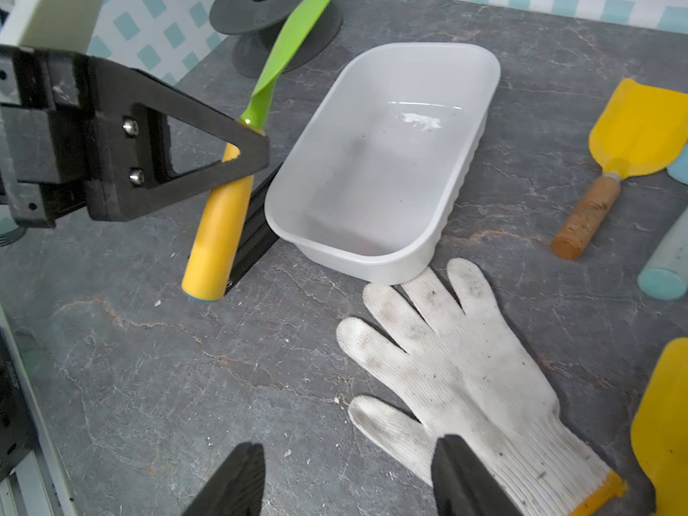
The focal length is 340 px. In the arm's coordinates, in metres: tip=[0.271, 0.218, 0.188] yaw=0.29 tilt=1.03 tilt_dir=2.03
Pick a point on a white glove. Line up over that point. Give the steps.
White glove: at (462, 370)
Where the gripper would land: (413, 483)
Error right in the image: about 0.044 m
Error up in the image: about 0.071 m
Image right, in the arm's axes = (cos(yaw), sin(yaw)) = (cos(0.29), sin(0.29)) = (0.958, 0.286)
Image up, in the arm's axes = (-sin(yaw), cos(yaw)) = (-0.286, 0.958)
Move = error right * image right + error up * image up = 0.044 * (0.958, 0.286) + 0.071 * (-0.286, 0.958) = (0.022, 0.081) m
New position = tip + move = (0.271, 0.218) + (0.022, 0.081) = (0.293, 0.299) m
Distance to move = sqrt(0.022^2 + 0.081^2) = 0.084 m
Lined up before the move (within 0.02 m)? 0.084 >= 0.02, so no
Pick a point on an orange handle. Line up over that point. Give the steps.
Orange handle: at (576, 233)
Where the gripper would land: (413, 483)
Error right in the image: about 0.143 m
Error up in the image: about 0.157 m
Image right, in the arm's axes = (cos(yaw), sin(yaw)) = (cos(0.29), sin(0.29)) = (0.958, 0.286)
Image up, in the arm's axes = (-sin(yaw), cos(yaw)) = (-0.286, 0.958)
Move = error right * image right + error up * image up = 0.143 * (0.958, 0.286) + 0.157 * (-0.286, 0.958) = (0.092, 0.191) m
New position = tip + move = (0.271, 0.218) + (0.092, 0.191) = (0.363, 0.409) m
Distance to move = sqrt(0.092^2 + 0.191^2) = 0.212 m
Lined up before the move (within 0.02 m)? 0.212 >= 0.02, so no
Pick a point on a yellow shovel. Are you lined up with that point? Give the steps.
Yellow shovel: at (650, 117)
Where the gripper would land: (413, 483)
Error right in the image: about 0.237 m
Error up in the image: about 0.265 m
Image right, in the arm's axes = (cos(yaw), sin(yaw)) = (cos(0.29), sin(0.29)) = (0.958, 0.286)
Image up, in the arm's axes = (-sin(yaw), cos(yaw)) = (-0.286, 0.958)
Move = error right * image right + error up * image up = 0.237 * (0.958, 0.286) + 0.265 * (-0.286, 0.958) = (0.151, 0.322) m
New position = tip + move = (0.271, 0.218) + (0.151, 0.322) = (0.422, 0.540) m
Distance to move = sqrt(0.151^2 + 0.322^2) = 0.356 m
Lined up (within 0.02 m)? 0.356 >= 0.02, so no
